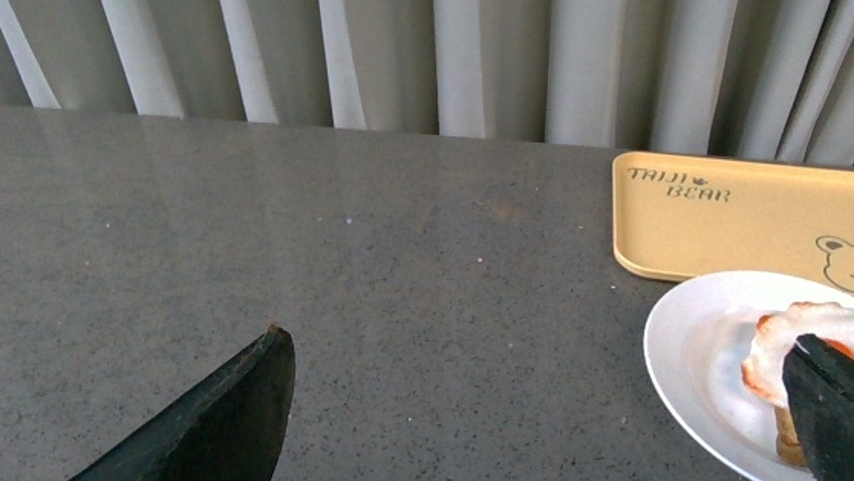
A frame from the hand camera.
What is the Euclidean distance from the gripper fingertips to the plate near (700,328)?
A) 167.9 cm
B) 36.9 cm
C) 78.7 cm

B)

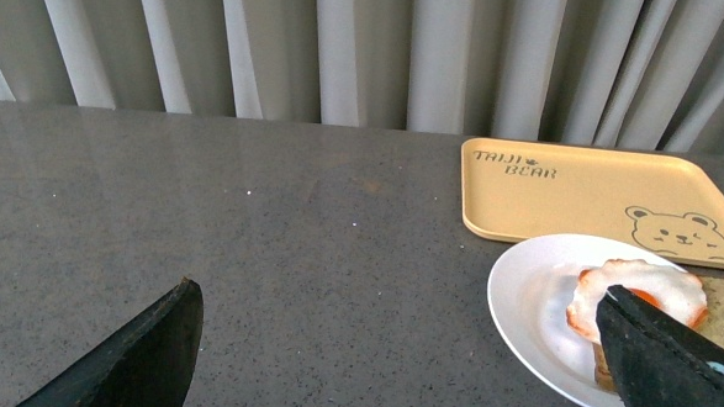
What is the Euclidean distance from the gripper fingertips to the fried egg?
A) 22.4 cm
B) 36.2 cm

B)

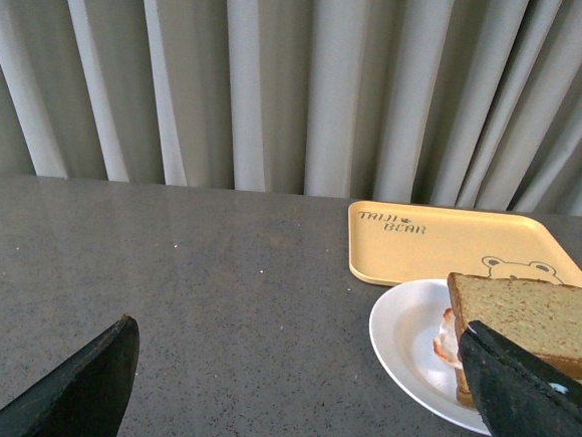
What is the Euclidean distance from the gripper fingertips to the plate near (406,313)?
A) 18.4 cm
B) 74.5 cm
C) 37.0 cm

C)

